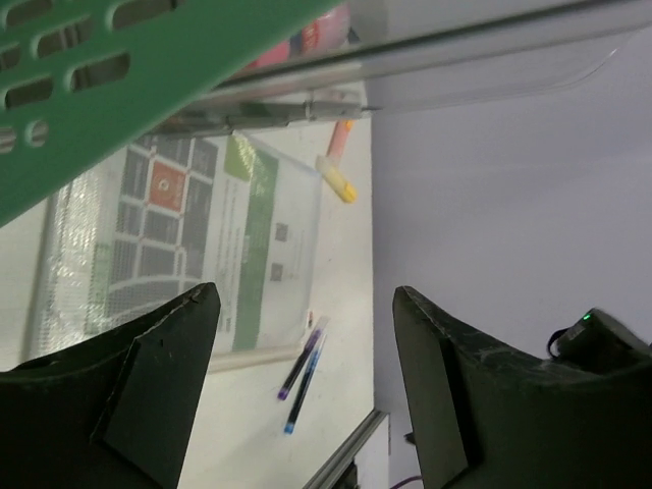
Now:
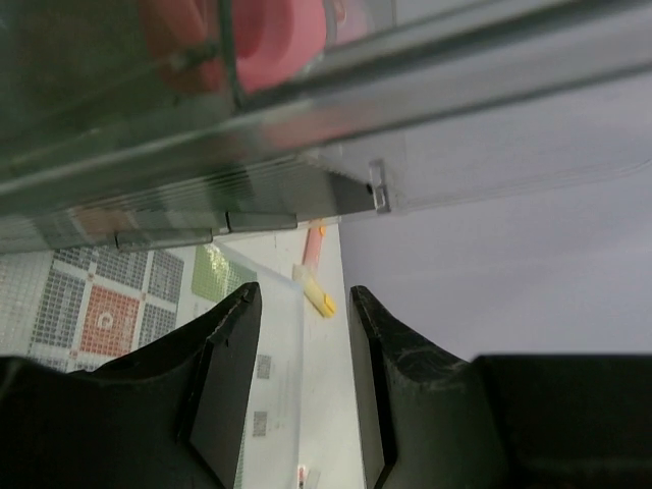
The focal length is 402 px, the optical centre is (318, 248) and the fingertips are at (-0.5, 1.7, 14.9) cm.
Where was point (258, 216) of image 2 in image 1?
[259, 118]
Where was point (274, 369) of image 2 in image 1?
[291, 235]
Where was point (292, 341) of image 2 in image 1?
[309, 216]
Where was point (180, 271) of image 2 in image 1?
[215, 154]
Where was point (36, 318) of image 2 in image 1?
[122, 179]
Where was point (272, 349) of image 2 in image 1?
[289, 220]
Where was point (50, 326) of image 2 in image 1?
[130, 185]
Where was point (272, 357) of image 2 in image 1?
[289, 225]
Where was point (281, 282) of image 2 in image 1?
[302, 170]
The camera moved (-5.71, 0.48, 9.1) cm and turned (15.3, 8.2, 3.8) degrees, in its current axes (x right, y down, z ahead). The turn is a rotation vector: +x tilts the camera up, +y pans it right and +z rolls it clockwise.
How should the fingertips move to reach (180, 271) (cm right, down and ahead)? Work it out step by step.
In image 1: (215, 154)
Lens distortion: small
Without the rotation = (215, 154) rotated by (-15.3, -8.2, -3.8) degrees = (151, 270)
Shift in x = 151 − 180 = -29 px
Pixels from centre = 151 − 318 = -167 px
Depth = (focal length × move right − pixels from centre × move ahead) / shift = (402 × (-5.71) − (-167) × 9.1) / (-29) = (-2295.42 − (-1519.7)) / (-29) = -775.72 / (-29) = 26.7 cm
Right of the camera = (x − centre x) × depth / focal length = (180 − 318) × 26.7 / 402 = -9.2 cm
Down from the camera = (y − centre y) × depth / focal length = (271 − 248) × 26.7 / 402 = 1.5 cm
From the fingertips = (right, down, depth) − fingertips = (-9.2, 1.5, 26.7) − (-0.5, 1.7, 14.9) = (-8.7, -0.2, 11.8) cm
Between the fingers? no
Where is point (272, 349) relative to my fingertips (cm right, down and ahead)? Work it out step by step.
In image 1: (289, 220)
Lens distortion: small
Without the rotation = (289, 220) rotated by (-15.3, -8.2, -3.8) degrees = (231, 333)
Shift in x = 231 − 272 = -41 px
Pixels from centre = 231 − 318 = -87 px
Depth = (focal length × move right − pixels from centre × move ahead) / shift = (402 × (-5.71) − (-87) × 9.1) / (-41) = (-2295.42 − (-791.7)) / (-41) = -1503.72 / (-41) = 36.7 cm
Right of the camera = (x − centre x) × depth / focal length = (272 − 318) × 36.7 / 402 = -4.2 cm
Down from the camera = (y − centre y) × depth / focal length = (349 − 248) × 36.7 / 402 = 9.2 cm
From the fingertips = (right, down, depth) − fingertips = (-4.2, 9.2, 36.7) − (-0.5, 1.7, 14.9) = (-3.7, 7.5, 21.8) cm
Between the fingers? no
